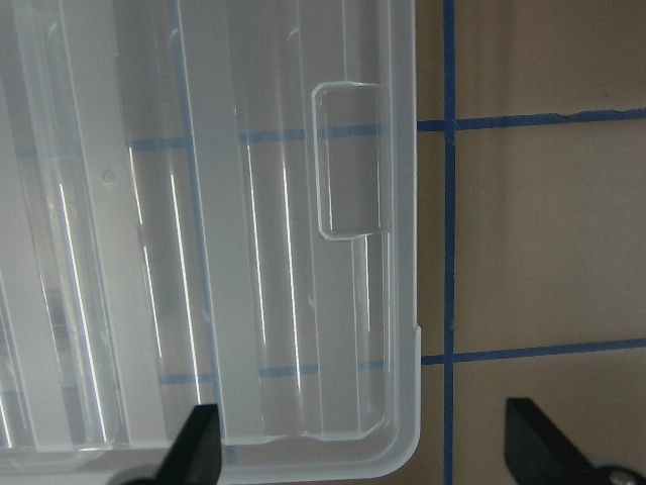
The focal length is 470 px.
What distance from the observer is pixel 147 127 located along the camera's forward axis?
1.358 ft

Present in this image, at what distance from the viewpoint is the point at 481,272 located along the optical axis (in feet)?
1.546

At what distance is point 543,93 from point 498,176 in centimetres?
8.5

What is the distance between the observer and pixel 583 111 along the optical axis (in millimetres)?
439

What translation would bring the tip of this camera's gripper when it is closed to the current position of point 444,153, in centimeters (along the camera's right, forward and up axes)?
(9.9, 28.4, 14.2)

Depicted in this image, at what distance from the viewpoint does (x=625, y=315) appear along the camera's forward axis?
0.489 metres

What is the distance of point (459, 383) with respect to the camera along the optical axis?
1.637 feet

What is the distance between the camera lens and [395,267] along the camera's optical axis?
271mm

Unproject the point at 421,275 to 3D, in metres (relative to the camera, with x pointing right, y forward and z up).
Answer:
(0.093, 0.470, -0.036)

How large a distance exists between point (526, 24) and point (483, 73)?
0.181 feet

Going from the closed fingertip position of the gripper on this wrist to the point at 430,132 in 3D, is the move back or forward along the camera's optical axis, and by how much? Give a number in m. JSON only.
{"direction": "forward", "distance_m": 0.279}

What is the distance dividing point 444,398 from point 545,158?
268 millimetres

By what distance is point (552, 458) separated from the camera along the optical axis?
0.380ft

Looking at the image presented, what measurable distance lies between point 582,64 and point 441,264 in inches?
8.91

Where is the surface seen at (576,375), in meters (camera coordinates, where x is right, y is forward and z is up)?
(0.268, 0.503, -0.147)

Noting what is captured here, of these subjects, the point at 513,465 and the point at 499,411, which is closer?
the point at 513,465

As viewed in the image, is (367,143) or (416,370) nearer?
(416,370)

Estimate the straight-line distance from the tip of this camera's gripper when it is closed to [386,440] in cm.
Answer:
17.2

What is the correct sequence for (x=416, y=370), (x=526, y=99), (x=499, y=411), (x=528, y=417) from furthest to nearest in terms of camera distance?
(x=499, y=411) → (x=526, y=99) → (x=416, y=370) → (x=528, y=417)

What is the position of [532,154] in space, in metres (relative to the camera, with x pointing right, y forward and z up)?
(0.195, 0.446, 0.082)

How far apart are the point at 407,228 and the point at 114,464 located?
0.312 metres

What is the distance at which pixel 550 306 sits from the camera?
0.483 meters

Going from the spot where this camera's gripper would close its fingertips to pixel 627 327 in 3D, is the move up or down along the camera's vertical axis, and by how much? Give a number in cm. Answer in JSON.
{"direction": "down", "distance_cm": 3.4}

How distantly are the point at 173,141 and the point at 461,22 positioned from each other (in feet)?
0.920

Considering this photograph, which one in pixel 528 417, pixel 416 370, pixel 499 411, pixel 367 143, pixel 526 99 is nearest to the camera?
pixel 528 417

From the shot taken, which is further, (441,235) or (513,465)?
(441,235)

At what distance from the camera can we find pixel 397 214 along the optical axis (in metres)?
0.260
